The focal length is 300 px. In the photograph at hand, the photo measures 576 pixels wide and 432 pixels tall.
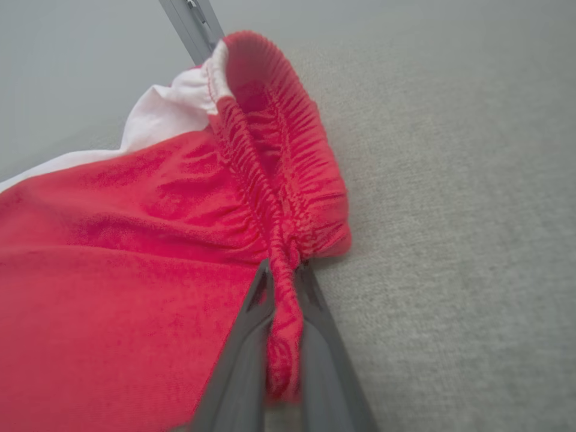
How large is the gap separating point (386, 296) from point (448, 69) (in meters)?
0.13

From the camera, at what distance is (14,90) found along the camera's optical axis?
0.59m

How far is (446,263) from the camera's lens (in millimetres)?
87

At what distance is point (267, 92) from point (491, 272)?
0.10 m

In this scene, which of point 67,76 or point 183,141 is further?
point 67,76

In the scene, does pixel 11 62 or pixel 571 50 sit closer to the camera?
pixel 571 50

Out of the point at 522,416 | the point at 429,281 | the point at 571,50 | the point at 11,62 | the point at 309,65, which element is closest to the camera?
the point at 522,416

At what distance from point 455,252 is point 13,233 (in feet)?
0.68

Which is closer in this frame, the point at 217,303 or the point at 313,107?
the point at 217,303

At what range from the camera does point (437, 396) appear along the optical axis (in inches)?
2.72

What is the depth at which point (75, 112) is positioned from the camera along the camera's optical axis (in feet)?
2.07

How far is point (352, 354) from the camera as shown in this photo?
0.262 feet

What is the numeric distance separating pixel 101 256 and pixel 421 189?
127 mm

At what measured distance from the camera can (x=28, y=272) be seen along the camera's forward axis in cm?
12.7

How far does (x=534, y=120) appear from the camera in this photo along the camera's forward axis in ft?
0.36

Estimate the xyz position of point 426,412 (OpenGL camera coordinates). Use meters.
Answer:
(0.033, -0.047, -0.068)

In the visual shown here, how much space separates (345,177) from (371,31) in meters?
0.15

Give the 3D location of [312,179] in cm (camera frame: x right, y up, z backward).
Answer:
(0.8, 1.2, -10.2)

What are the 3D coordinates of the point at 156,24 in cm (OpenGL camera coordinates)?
(-22.4, 32.5, -51.4)

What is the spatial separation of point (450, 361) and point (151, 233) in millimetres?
110

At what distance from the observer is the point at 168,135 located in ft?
0.47

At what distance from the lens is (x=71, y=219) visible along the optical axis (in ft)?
0.44

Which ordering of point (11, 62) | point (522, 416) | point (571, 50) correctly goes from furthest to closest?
point (11, 62) → point (571, 50) → point (522, 416)
